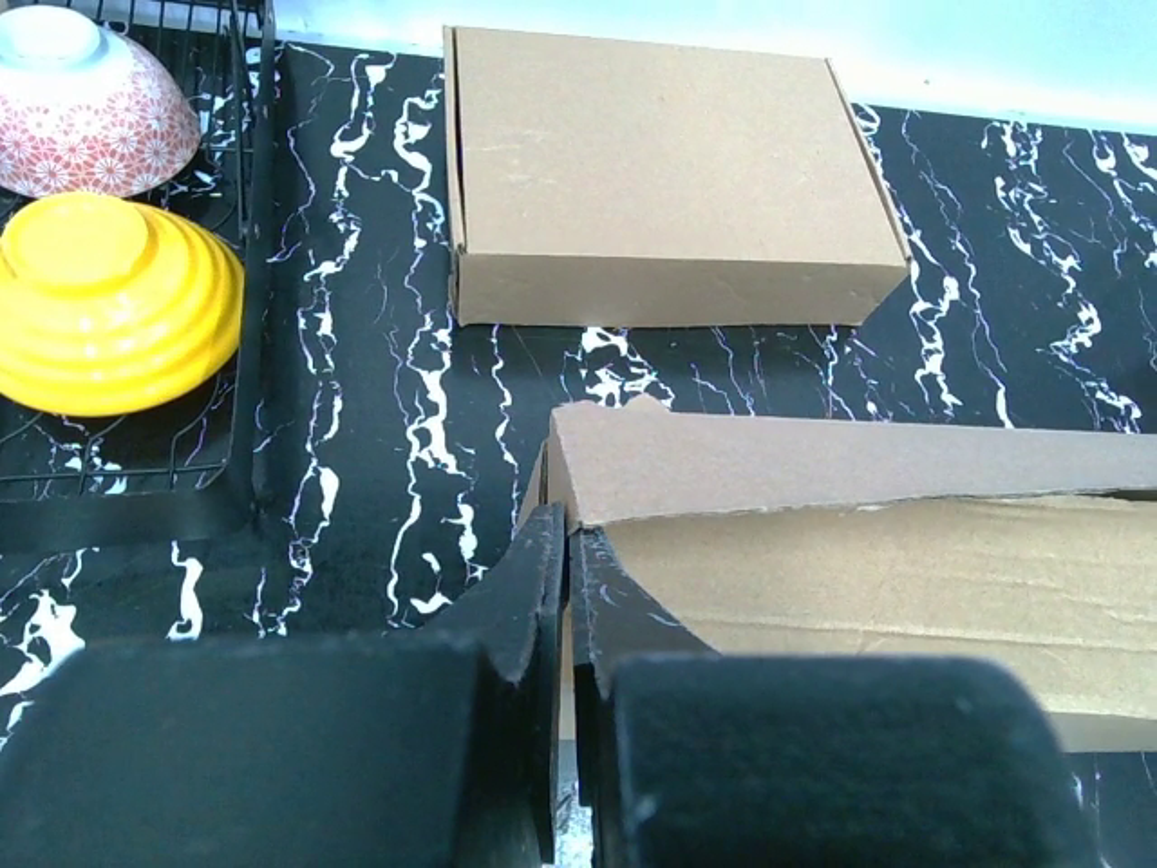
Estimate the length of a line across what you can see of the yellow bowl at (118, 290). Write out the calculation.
Actual size ≈ 9.7 cm
Opposite edges: (122, 201), (122, 413)
Apparent size = 413 - 201 = 212 px
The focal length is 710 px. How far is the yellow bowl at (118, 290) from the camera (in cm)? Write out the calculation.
Distance = focal length * actual size / apparent size = 710 * 9.7 / 212 = 32.5 cm
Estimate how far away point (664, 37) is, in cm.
53.5
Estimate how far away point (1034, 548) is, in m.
0.192
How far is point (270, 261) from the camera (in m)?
0.404
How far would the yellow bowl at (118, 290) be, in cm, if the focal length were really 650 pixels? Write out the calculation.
Distance = focal length * actual size / apparent size = 650 * 9.7 / 212 = 29.7 cm
